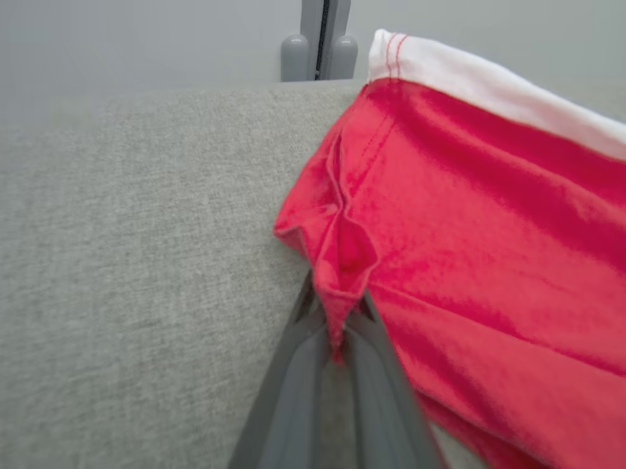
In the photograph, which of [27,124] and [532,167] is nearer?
[27,124]

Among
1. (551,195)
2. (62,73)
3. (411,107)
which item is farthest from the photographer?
(62,73)

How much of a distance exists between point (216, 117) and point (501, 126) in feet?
0.494

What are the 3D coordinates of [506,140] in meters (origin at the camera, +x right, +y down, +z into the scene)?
(0.111, -0.054, 0.175)

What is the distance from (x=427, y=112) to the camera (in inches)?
6.89

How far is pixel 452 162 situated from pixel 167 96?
0.467 ft

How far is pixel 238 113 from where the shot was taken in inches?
5.80

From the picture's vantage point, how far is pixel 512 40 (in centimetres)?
45.2

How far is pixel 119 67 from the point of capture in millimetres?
370

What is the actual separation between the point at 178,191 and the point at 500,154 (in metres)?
0.157

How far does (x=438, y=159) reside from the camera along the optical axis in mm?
168

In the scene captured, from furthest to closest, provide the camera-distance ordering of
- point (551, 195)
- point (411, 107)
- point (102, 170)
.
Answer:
1. point (411, 107)
2. point (551, 195)
3. point (102, 170)

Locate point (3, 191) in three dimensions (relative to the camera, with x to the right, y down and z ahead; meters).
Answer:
(-0.106, -0.015, 0.115)

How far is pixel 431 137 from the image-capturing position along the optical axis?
17.3 cm

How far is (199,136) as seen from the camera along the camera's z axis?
136 mm

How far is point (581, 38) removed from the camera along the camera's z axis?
18.15 inches

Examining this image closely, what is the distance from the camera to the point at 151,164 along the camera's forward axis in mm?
125

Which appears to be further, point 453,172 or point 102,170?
point 453,172

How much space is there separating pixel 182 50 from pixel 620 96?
42.0cm

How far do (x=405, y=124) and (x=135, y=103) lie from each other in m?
0.133

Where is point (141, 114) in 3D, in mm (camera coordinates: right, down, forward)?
(-71, -50, 140)

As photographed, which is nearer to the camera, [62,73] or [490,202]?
[490,202]

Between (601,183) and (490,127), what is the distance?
6.8 cm
